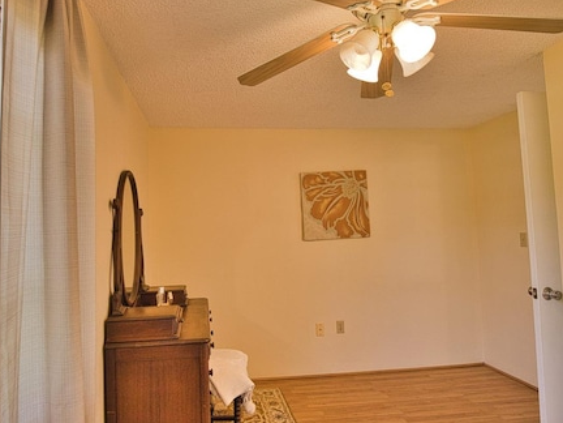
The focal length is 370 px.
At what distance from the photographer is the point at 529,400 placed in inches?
120

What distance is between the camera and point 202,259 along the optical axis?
3.17 metres

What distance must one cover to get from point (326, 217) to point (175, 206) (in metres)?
1.35

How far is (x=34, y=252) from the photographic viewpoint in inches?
36.8

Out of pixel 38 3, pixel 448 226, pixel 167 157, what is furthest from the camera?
pixel 448 226

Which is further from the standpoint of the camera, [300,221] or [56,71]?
[300,221]

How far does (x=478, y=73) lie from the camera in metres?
2.42

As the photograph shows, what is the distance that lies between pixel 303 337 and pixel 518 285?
1.81 metres

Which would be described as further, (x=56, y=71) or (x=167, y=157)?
(x=167, y=157)

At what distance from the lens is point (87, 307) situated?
4.03ft

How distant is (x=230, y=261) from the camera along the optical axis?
10.6 ft

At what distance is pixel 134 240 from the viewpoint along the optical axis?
2.29m

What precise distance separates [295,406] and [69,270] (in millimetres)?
2325

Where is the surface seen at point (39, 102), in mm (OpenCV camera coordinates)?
(-696, -313, 965)

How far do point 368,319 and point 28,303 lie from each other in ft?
9.87

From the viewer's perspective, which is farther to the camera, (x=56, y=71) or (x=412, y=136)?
(x=412, y=136)

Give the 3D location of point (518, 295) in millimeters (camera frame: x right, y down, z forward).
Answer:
(1904, 684, 3347)

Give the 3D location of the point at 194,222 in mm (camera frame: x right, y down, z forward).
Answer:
(-778, 96, 3170)

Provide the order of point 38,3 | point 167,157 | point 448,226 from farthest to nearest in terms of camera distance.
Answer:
point 448,226
point 167,157
point 38,3

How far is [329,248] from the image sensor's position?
341 cm

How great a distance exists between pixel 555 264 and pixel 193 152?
8.53 ft

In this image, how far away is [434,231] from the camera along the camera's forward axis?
367 centimetres

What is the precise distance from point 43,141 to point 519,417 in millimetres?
3322
